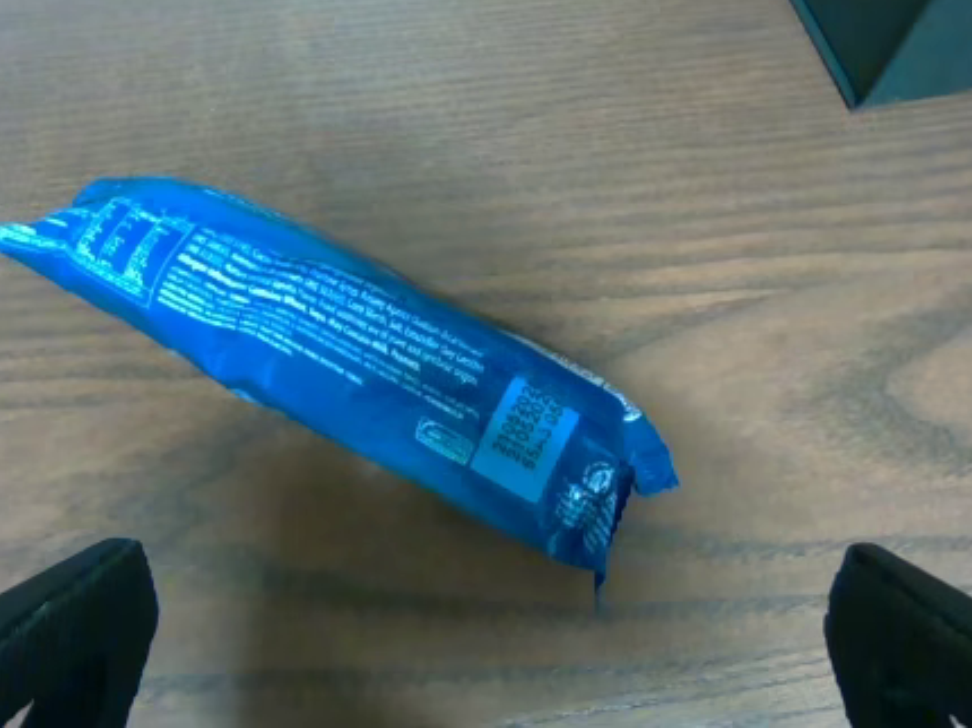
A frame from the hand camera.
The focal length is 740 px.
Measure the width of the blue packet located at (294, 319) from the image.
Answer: 4.3 centimeters
